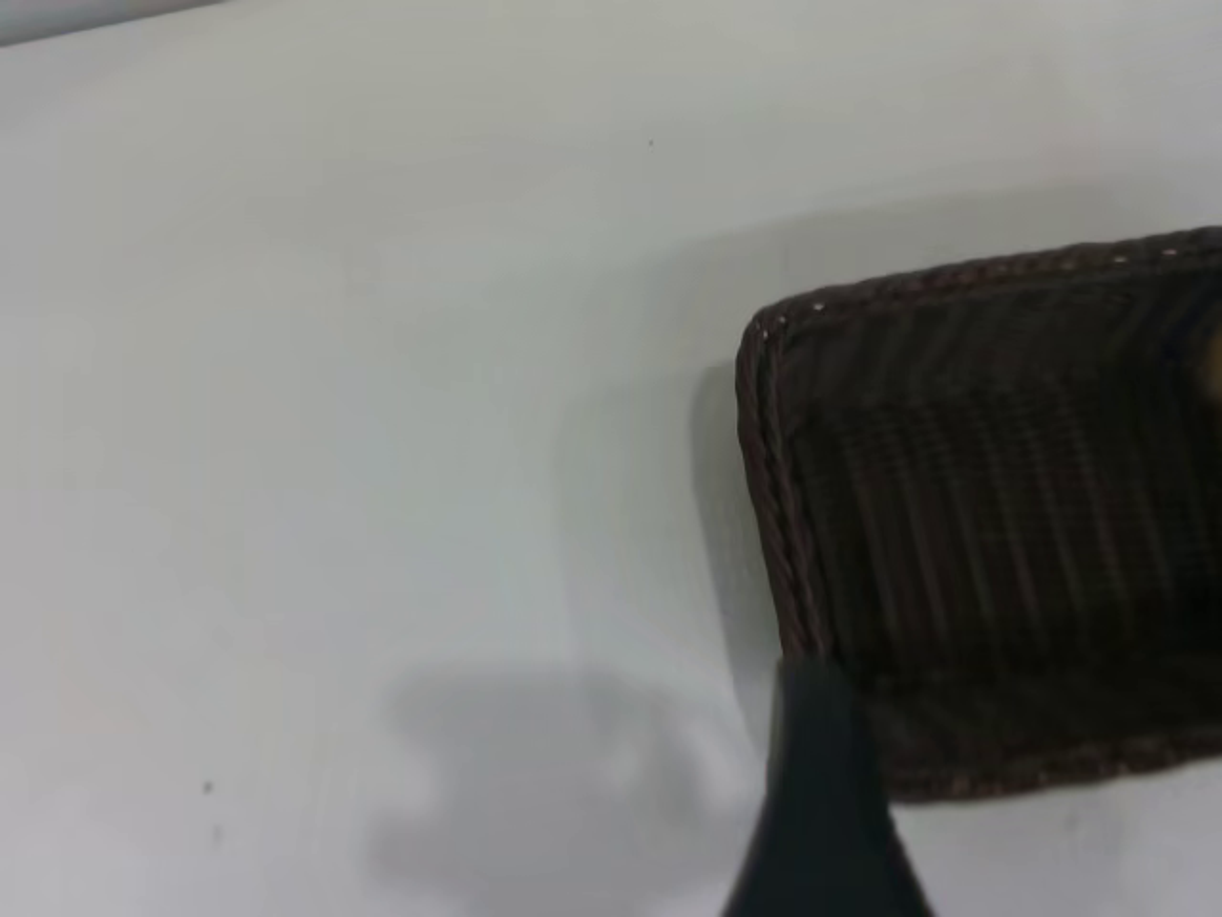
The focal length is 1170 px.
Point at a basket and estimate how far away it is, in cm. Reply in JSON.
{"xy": [982, 444], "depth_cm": 53.7}
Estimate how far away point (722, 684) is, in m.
0.53
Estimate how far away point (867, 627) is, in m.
0.51
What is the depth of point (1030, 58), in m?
0.60
